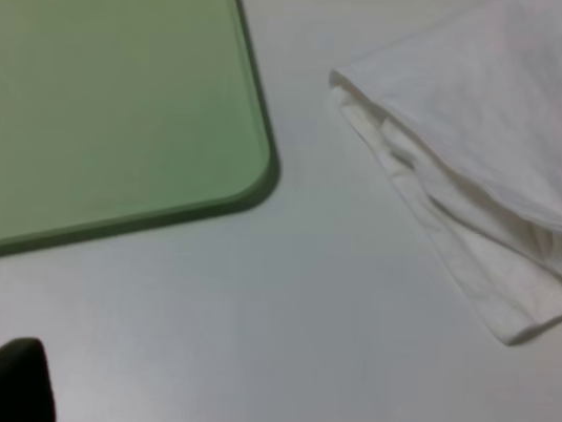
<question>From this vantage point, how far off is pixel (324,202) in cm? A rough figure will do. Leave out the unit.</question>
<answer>39</answer>
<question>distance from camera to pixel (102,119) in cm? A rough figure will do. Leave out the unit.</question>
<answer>42</answer>
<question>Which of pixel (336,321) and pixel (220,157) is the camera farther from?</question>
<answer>pixel (220,157)</answer>
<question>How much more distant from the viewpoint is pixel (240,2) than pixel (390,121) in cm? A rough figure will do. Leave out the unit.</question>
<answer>7</answer>
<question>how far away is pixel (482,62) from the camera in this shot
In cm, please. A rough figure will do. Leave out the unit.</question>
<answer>42</answer>
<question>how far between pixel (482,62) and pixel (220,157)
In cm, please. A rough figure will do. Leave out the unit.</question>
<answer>18</answer>
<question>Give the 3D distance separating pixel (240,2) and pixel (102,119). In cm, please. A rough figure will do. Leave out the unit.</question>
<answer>14</answer>
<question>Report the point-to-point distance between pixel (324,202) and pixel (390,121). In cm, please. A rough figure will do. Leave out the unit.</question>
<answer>7</answer>
